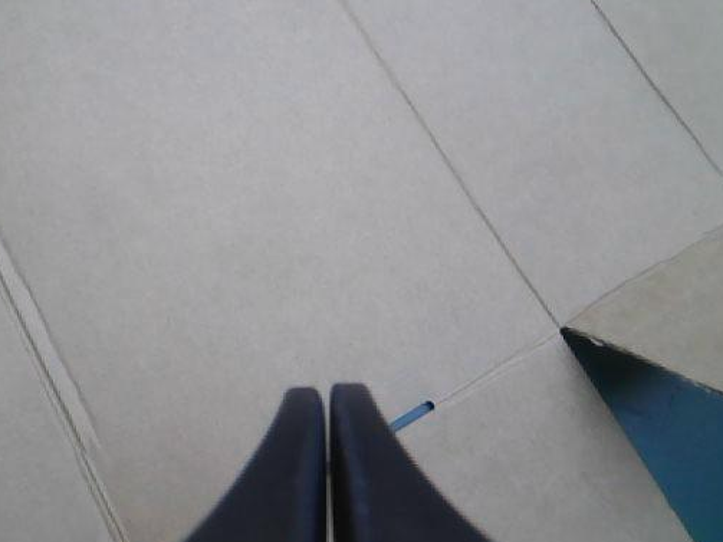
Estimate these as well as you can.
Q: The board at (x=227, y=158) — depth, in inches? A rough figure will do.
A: 11in
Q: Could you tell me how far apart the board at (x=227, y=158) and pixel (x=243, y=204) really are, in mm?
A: 21mm
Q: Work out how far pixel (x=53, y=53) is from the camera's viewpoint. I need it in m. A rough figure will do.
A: 0.29m
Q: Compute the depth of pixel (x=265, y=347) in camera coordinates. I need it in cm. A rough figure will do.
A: 27cm
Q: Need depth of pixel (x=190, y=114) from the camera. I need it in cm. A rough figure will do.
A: 29cm
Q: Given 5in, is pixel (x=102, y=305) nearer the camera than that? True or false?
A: false
